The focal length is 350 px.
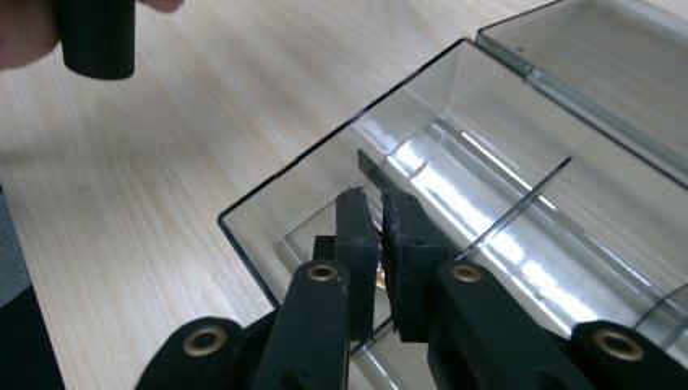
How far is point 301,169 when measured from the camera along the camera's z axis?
13.3cm

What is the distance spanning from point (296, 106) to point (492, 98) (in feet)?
0.336

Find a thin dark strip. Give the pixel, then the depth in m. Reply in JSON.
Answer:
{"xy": [367, 166], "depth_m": 0.163}

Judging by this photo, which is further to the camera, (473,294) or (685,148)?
(685,148)

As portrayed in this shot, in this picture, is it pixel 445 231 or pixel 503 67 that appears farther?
pixel 445 231

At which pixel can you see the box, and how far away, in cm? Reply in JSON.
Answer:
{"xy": [341, 129], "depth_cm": 13.2}

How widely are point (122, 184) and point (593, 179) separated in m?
0.227

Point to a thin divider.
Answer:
(520,208)

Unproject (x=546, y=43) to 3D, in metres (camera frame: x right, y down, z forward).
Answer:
(0.113, -0.085, 0.195)

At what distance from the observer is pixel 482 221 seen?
15.6 centimetres

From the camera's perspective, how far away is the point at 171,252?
17.0 centimetres

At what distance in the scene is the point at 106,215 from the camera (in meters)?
0.185

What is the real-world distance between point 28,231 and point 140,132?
77mm

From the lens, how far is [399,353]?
138 millimetres

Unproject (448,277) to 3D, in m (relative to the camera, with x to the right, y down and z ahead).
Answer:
(0.020, 0.016, 0.068)

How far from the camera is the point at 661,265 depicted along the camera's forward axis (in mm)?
137

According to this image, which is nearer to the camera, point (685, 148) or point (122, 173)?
point (685, 148)

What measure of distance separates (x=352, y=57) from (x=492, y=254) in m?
0.135

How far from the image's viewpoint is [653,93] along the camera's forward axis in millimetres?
174

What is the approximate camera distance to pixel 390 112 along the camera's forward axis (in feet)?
0.478
